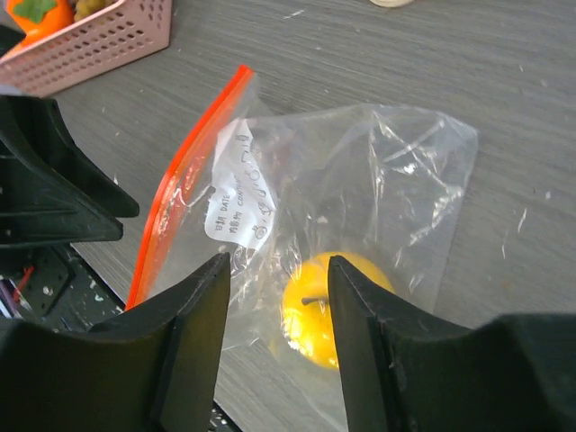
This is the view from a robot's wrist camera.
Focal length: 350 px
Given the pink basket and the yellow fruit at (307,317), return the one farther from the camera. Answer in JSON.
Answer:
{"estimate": "pink basket"}
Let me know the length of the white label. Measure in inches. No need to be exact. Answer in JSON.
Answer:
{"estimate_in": 3}
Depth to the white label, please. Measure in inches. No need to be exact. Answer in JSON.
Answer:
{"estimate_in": 10}
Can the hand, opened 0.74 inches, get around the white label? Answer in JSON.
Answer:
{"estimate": false}
